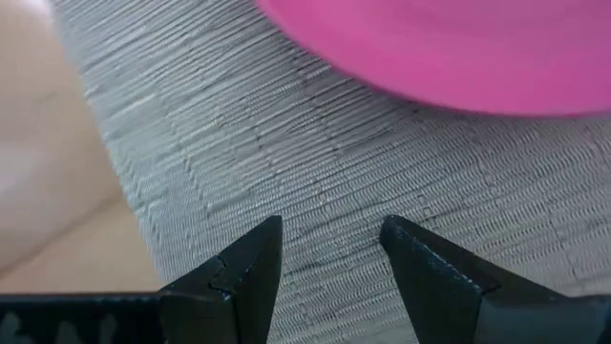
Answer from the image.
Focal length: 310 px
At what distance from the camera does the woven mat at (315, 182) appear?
About 10.4 centimetres.
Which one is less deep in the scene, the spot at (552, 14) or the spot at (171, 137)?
The spot at (552, 14).
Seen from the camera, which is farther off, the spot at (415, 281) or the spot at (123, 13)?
The spot at (123, 13).
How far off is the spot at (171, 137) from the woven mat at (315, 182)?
About 5.6 centimetres.
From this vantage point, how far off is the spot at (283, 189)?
About 10.7 centimetres.
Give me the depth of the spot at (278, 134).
About 10.6 centimetres.
